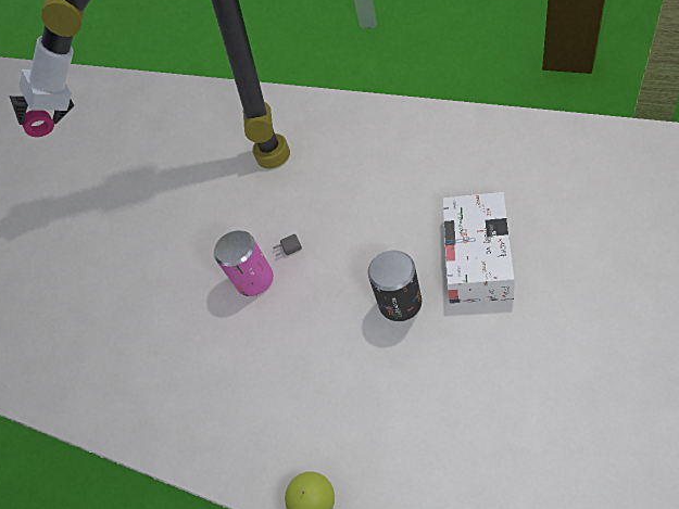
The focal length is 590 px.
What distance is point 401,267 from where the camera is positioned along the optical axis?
35.32 inches

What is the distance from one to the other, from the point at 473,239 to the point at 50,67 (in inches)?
29.74

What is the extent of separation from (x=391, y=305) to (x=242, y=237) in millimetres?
282

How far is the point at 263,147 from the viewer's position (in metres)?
1.205

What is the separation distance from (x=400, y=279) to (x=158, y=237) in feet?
1.848

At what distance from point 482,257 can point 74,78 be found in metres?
1.240

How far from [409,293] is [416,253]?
0.150 m

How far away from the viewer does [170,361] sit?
1025 mm

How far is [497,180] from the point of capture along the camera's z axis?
3.574ft

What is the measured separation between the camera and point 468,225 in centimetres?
97.1

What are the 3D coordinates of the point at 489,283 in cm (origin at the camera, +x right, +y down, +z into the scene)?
(23.4, 4.6, 91.0)

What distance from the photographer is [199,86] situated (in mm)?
1454

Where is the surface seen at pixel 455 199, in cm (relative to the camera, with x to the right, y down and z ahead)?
(20.0, -9.5, 100.8)

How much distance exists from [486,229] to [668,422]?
38.5 centimetres

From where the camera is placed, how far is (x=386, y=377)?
3.015 ft

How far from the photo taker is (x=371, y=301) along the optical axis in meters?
1.004

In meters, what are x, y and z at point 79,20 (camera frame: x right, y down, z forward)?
(-0.404, -0.365, 0.937)

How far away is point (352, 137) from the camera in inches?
48.72
